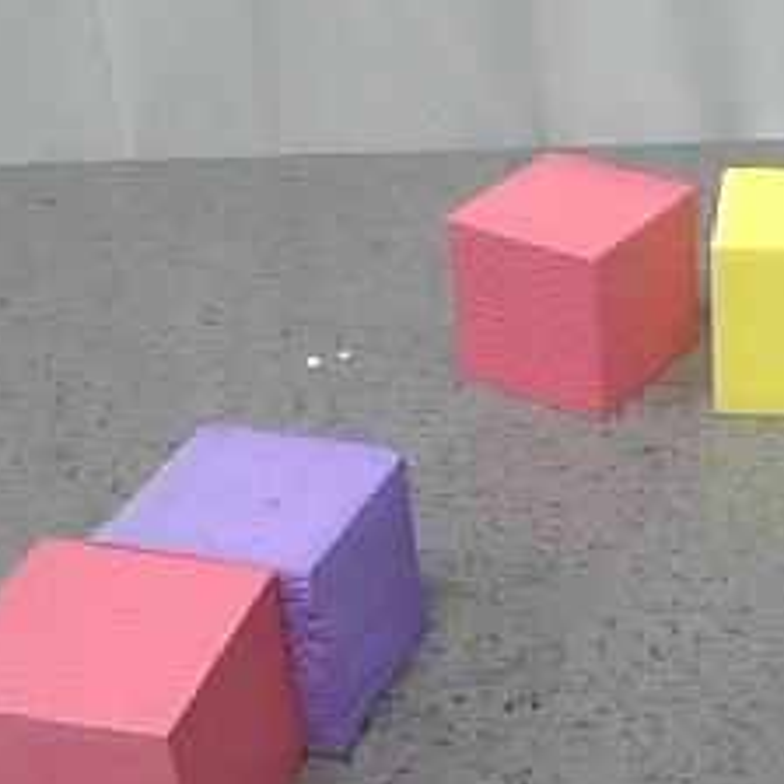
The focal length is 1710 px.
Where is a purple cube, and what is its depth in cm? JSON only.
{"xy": [313, 509], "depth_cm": 43.1}
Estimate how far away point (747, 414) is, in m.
0.572
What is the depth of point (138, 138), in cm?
75.5
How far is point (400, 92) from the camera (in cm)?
74.6
